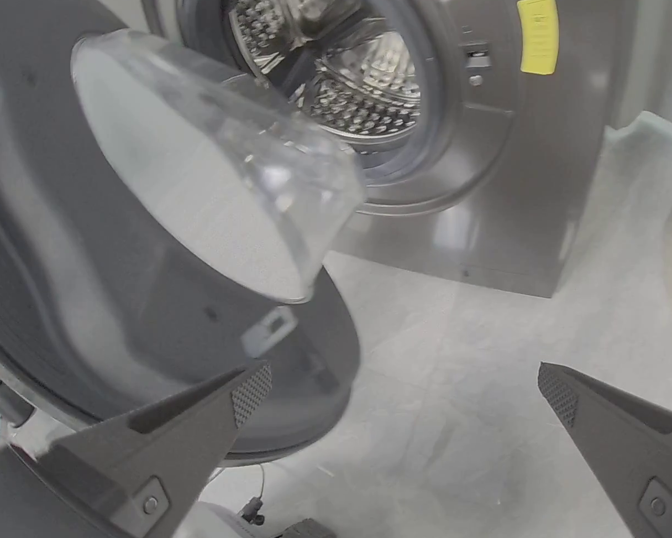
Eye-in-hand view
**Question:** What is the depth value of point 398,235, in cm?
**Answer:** 46.7

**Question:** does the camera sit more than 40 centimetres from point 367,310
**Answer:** Yes.

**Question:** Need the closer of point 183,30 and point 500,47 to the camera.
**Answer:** point 500,47

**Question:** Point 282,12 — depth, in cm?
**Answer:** 44.5

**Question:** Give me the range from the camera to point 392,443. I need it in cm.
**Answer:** 49.2

